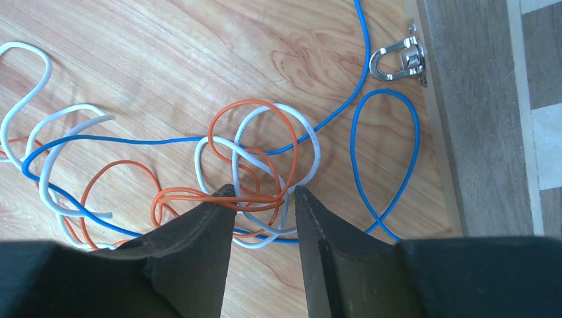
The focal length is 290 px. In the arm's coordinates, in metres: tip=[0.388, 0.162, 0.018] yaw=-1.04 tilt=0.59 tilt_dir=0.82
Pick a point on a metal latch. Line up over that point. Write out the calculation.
Metal latch: at (408, 48)
Going straight down, the gripper lands at: (268, 188)
Offset right in the picture ≈ 0.059 m
Offset up in the picture ≈ 0.070 m
Picture right, in the arm's axes = (cos(yaw), sin(yaw)) = (cos(-1.04), sin(-1.04)) = (0.506, -0.862)
Picture up, in the arm's axes = (-sin(yaw), cos(yaw)) = (0.862, 0.506)
Move = offset right * picture right + offset up * picture up = 0.059 * (0.506, -0.862) + 0.070 * (0.862, 0.506) = (0.090, -0.015) m
Goal = tip + move = (0.388, 0.162) + (0.090, -0.015) = (0.478, 0.147) m
Distance to move = sqrt(0.090^2 + (-0.015)^2) = 0.091 m
Lined up already (within 0.02 m)? 0.091 >= 0.02, so no
